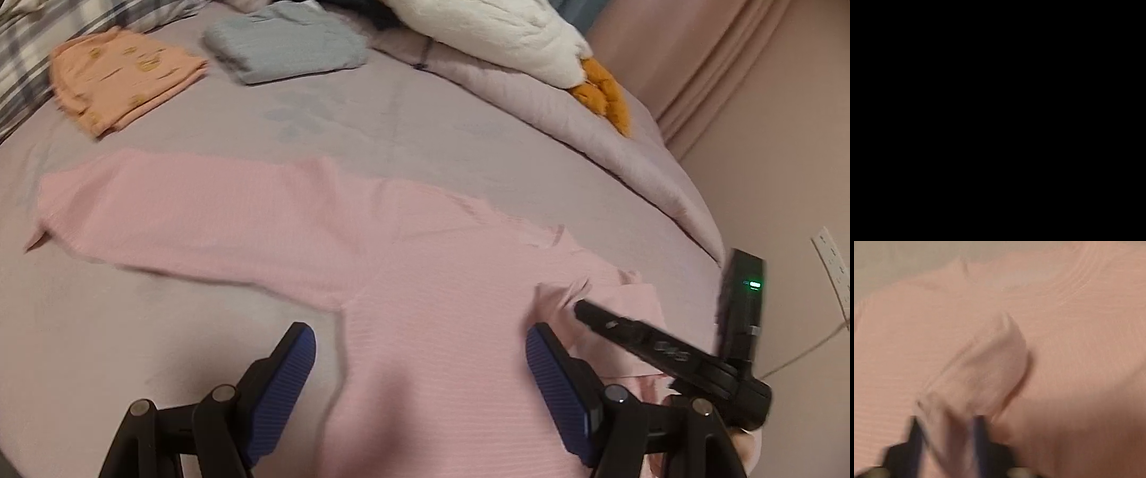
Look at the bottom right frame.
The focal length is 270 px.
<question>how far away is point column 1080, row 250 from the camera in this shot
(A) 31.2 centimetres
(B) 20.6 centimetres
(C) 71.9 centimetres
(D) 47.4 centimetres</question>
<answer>B</answer>
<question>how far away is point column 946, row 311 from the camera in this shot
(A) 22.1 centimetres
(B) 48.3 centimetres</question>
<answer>A</answer>
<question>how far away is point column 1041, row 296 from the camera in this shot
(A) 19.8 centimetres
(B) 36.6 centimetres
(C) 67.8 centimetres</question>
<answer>A</answer>
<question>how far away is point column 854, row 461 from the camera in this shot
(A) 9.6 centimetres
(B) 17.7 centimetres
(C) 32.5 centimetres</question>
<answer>B</answer>
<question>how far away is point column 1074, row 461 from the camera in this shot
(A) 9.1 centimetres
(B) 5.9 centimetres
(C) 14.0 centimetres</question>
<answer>C</answer>
